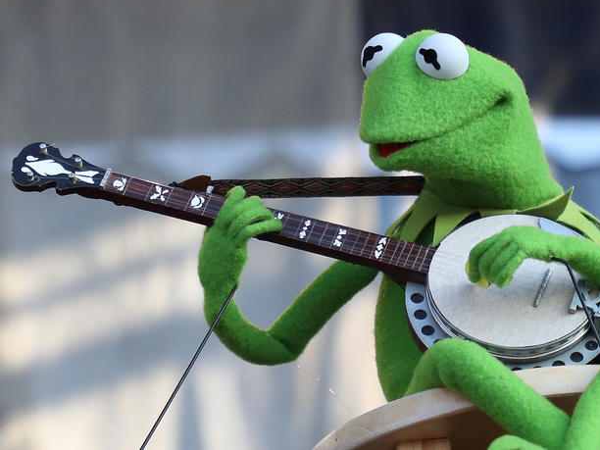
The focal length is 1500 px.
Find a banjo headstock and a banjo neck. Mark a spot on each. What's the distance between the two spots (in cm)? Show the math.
Banjo headstock: pixel (53, 171), depth ≈ 140.4 cm
Banjo neck: pixel (209, 205), depth ≈ 140.0 cm
Offset in the image plane ≈ 14.9 cm
Depth offset = 140.4 − 140.0 = 0.4 cm
Distance = √(offset in the image plane² + depth offset²) = √(14.9² + 0.4²) = 14.9 cm
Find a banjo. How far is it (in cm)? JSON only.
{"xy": [424, 270], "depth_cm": 137.5}
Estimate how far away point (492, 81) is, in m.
1.376
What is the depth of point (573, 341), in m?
1.288
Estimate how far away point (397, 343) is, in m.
1.420
